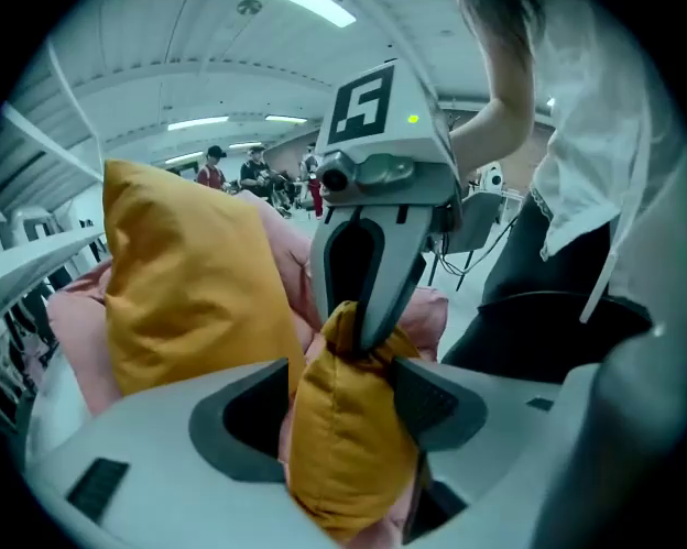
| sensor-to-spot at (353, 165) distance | 0.117 m |
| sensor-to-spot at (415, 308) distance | 0.383 m |
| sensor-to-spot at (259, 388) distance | 0.049 m |
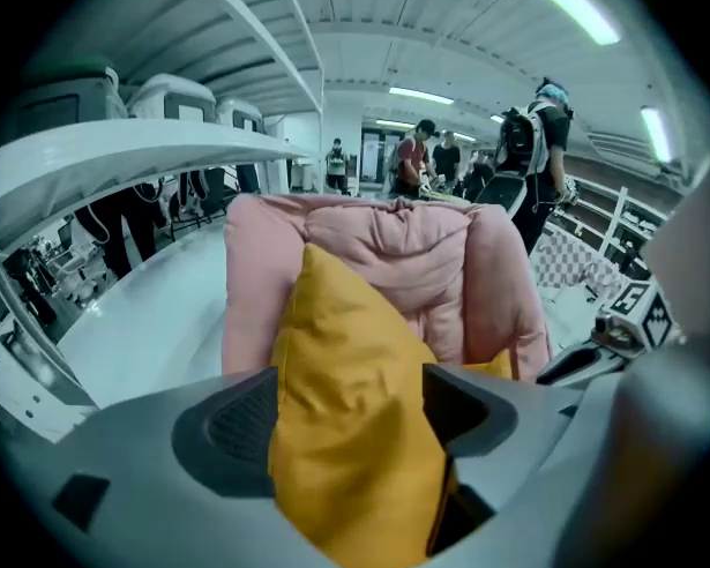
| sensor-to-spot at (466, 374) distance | 0.065 m |
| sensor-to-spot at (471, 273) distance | 0.378 m |
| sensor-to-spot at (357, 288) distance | 0.186 m |
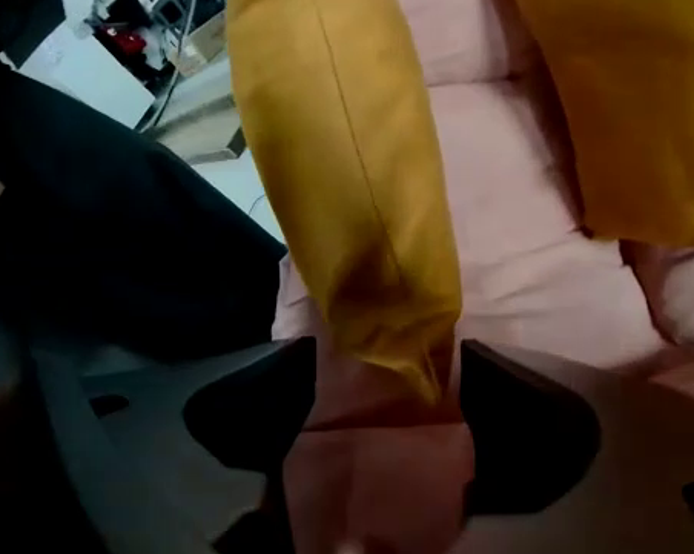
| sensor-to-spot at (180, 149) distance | 1.234 m |
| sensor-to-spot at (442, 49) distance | 0.177 m |
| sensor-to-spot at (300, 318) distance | 0.219 m |
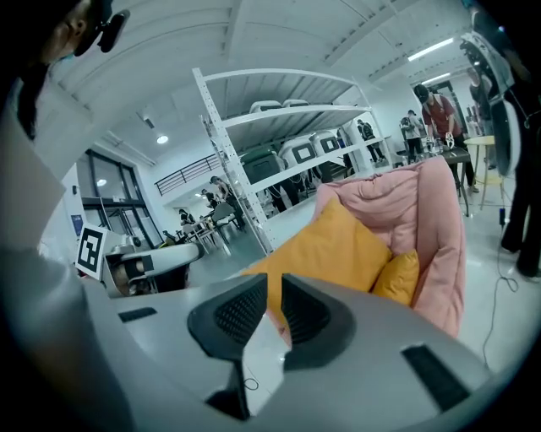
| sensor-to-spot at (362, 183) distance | 0.532 m |
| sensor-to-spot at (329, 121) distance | 1.323 m |
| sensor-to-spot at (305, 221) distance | 0.884 m |
